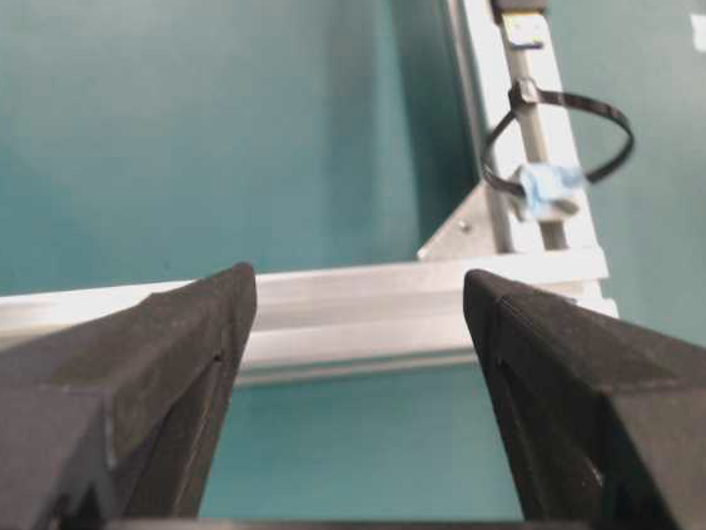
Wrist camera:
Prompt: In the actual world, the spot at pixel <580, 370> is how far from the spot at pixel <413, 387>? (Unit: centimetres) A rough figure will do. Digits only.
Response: 17

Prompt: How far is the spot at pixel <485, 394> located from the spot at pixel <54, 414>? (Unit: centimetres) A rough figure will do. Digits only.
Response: 21

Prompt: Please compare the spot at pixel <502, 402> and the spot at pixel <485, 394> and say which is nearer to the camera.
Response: spot at pixel <502, 402>

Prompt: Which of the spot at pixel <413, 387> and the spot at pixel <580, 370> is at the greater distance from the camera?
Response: spot at pixel <413, 387>

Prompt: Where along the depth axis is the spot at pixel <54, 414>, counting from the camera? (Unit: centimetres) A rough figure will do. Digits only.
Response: 9

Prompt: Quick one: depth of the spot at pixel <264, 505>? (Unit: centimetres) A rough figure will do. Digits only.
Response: 26

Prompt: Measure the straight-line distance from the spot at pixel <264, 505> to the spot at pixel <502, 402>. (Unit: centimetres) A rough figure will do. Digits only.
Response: 14

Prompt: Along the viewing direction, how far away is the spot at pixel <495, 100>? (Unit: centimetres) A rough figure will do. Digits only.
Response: 29

